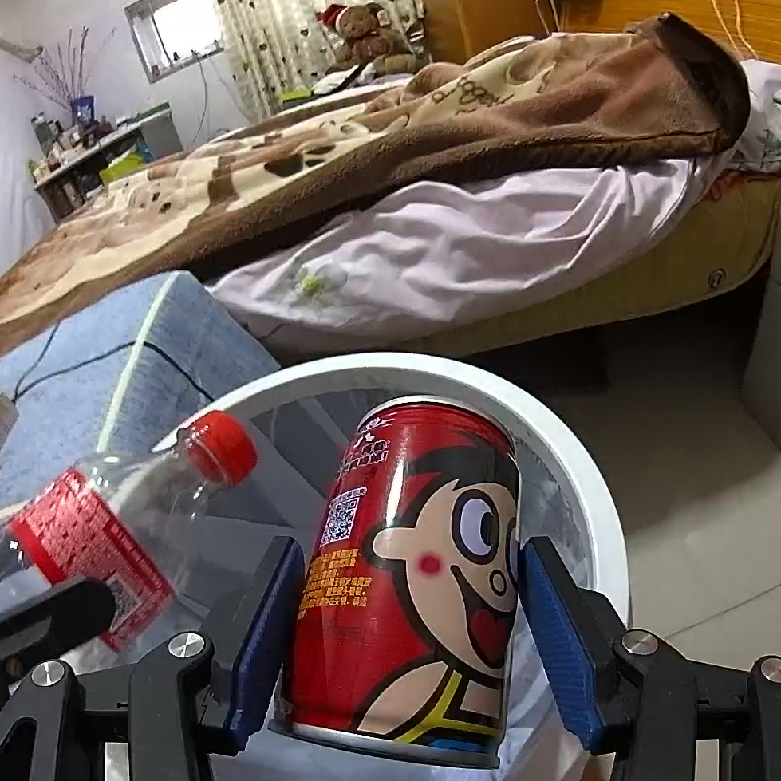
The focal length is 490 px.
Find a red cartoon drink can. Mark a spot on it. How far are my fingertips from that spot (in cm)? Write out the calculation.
Where the fingertips would meet: pixel (408, 562), depth ≈ 12.9 cm
Red cartoon drink can: pixel (410, 585), depth ≈ 8.9 cm
Ahead = object depth − fingertip depth = 8.9 − 12.9 = -4.0 cm
Right of the fingertips ≈ 0.0 cm
Down from the fingertips ≈ -0.7 cm
Straight-line distance = √(ahead² + right² + down²) = √((-4.0)² + 0.0² + (-0.7)²) = 4.1 cm
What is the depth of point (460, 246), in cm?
51.0
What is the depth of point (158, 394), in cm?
33.2
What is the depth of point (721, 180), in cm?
49.9
